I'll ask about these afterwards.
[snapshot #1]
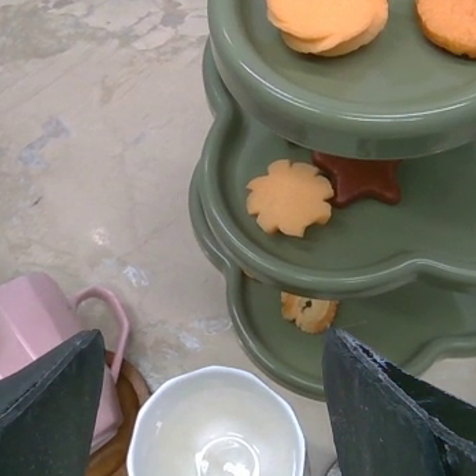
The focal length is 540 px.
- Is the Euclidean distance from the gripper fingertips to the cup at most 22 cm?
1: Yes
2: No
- 1
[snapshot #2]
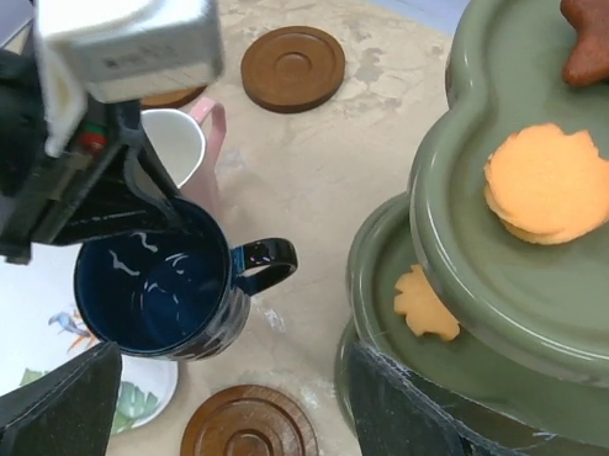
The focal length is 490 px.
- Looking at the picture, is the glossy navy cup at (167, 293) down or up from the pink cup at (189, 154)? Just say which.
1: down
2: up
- 1
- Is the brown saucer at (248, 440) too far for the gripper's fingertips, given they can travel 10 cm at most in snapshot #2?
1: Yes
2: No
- 1
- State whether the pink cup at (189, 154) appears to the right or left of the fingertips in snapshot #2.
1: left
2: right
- 1
